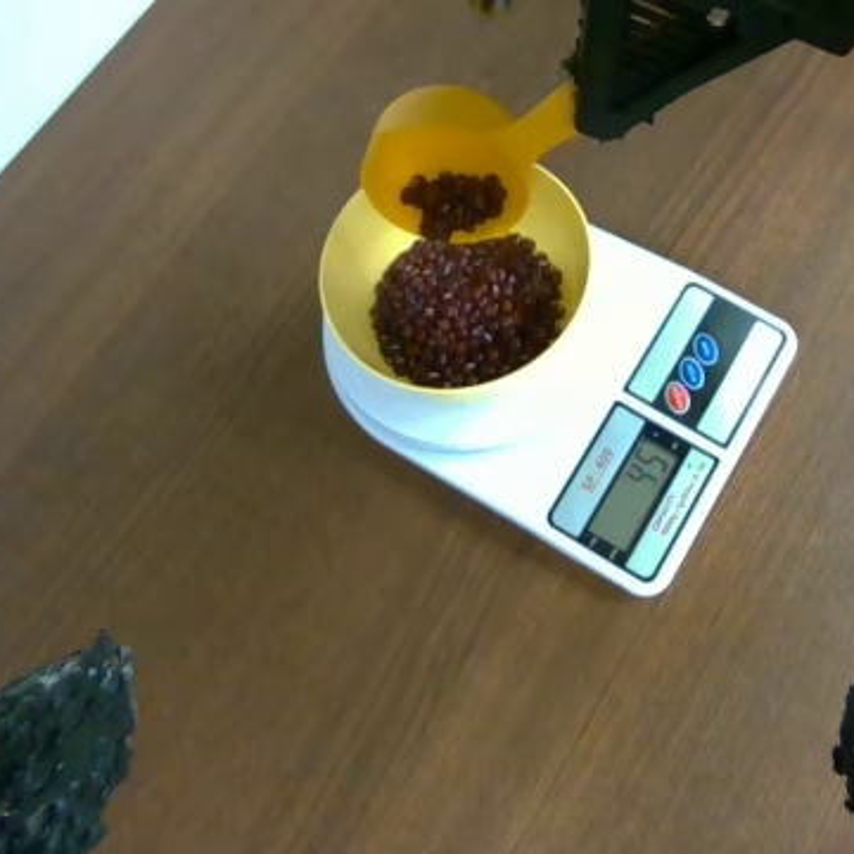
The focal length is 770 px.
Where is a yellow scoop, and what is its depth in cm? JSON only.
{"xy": [447, 131], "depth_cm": 27.6}
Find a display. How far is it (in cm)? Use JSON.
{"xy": [617, 523], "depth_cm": 35.3}
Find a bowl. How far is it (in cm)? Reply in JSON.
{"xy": [364, 245], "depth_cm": 35.8}
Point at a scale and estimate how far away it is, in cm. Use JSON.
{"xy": [596, 461], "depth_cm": 36.1}
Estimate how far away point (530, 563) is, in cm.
37.1
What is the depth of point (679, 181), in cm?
42.9
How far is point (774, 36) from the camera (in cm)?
20.8
